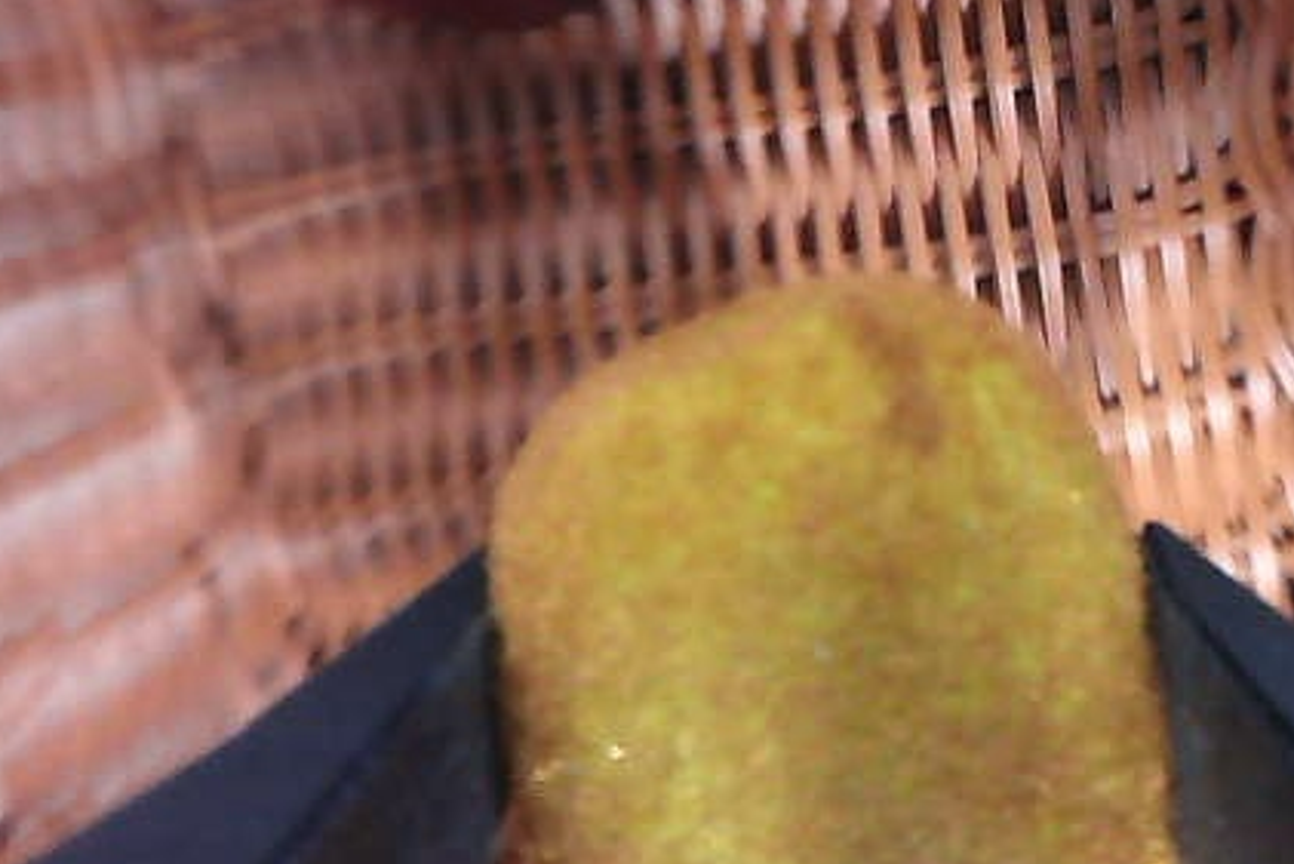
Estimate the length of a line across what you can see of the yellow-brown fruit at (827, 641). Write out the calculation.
Physical span ≈ 4.7 cm
Edges: (504, 679), (1145, 604)
Span in pixels = √((1145 − 504)² + (679 − 604)²) = 645 px
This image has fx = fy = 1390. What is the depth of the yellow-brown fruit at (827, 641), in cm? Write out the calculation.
Depth = focal length × physical span ÷ span in pixels = 1390 × 4.7 ÷ 645 = 10.1 cm
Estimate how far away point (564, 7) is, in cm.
13.9
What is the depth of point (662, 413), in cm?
10.1
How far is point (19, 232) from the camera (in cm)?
15.9
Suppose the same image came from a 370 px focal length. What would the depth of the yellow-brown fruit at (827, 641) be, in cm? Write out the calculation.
Depth = focal length × physical span ÷ span in pixels = 370 × 4.7 ÷ 645 = 2.7 cm
